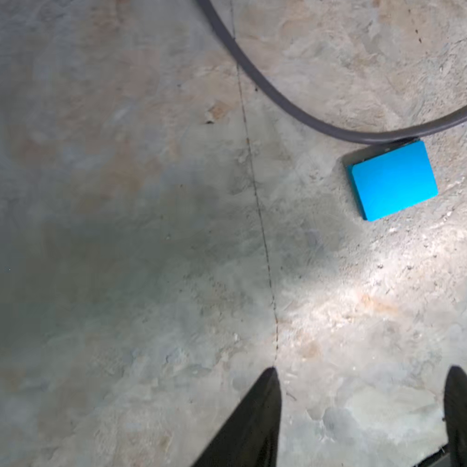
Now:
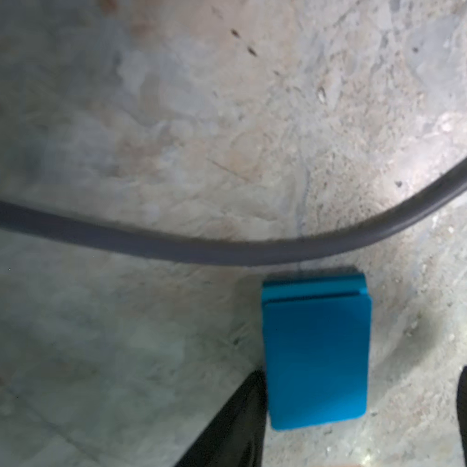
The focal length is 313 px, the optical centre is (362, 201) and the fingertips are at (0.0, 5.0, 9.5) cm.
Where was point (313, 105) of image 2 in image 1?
[436, 71]
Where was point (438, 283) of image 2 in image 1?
out of view
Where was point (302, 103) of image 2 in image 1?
[432, 69]
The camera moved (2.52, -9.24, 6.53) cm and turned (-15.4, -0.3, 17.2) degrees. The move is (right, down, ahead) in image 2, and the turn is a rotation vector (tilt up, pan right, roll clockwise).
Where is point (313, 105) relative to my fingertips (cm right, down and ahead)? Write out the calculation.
Same point in image 1: (436, 71)
Lens distortion: small, but non-square pixels can throw off triangulation
Depth by eye ≈ 7.6 cm
Right of the camera = (x − centre x) × depth ÷ focal length = (313 − 362) × 7.6 ÷ 313 = -1.2 cm
Down from the camera = (y − centre y) × depth ÷ focal length = (105 − 201) × 7.6 ÷ 313 = -2.3 cm
Offset = (right, down, depth) − fingertips = (-1.2, -2.3, 7.6) − (0.0, 5.0, 9.5) = (-1.2, -7.3, -1.9) cm
If I closed now, would that point be between the fingertips? no
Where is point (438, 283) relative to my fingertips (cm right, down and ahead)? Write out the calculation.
Same point in image 1: out of view, so can't triangulate
Depth by eye ≈ 10.0 cm
Right of the camera = (x − centre x) × depth ÷ focal length = (438 − 362) × 10.0 ÷ 313 = 2.4 cm
Down from the camera = (y − centre y) × depth ÷ focal length = (283 − 201) × 10.0 ÷ 313 = 2.6 cm
Offset = (right, down, depth) − fingertips = (2.4, 2.6, 10.0) − (0.0, 5.0, 9.5) = (2.4, -2.4, 0.5) cm
If I closed now, would that point be between the fingertips? no
